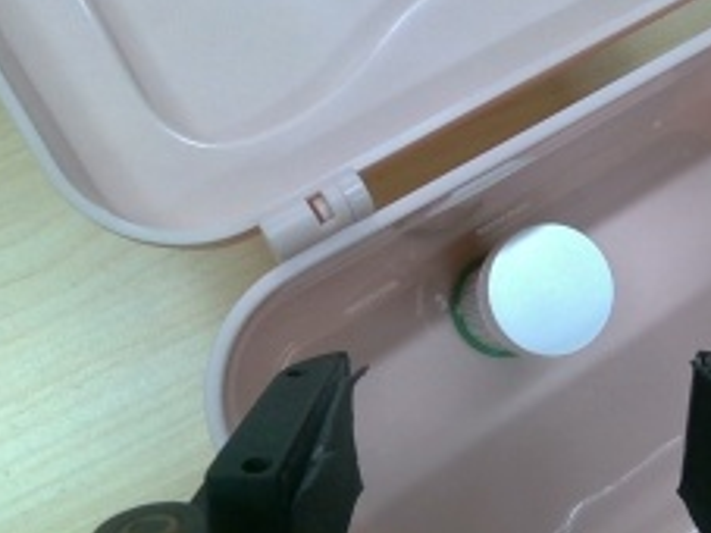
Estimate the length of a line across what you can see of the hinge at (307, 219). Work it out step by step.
True size ≈ 1.9 cm
Endpoints: (267, 241), (364, 190)
Apparent size = √((364 − 267)² + (241 − 190)²) = 110 px
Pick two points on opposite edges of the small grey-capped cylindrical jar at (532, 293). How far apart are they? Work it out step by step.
True size ≈ 3.8 cm
Endpoints: (532, 227), (532, 355)
Apparent size = 355 − 227 = 128 px
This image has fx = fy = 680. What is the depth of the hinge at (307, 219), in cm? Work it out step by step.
Distance = focal length × true size / apparent size = 680 × 1.9 / 110 = 11.7 cm
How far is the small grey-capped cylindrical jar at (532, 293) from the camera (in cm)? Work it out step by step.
Distance = focal length × true size / apparent size = 680 × 3.8 / 128 = 20.2 cm
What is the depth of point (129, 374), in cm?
23.1
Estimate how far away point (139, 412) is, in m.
0.231
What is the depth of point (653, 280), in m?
0.271
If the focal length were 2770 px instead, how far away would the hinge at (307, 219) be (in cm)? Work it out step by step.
Distance = focal length × true size / apparent size = 2770 × 1.9 / 110 = 47.8 cm
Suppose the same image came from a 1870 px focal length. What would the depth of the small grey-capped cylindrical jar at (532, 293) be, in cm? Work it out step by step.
Distance = focal length × true size / apparent size = 1870 × 3.8 / 128 = 55.5 cm
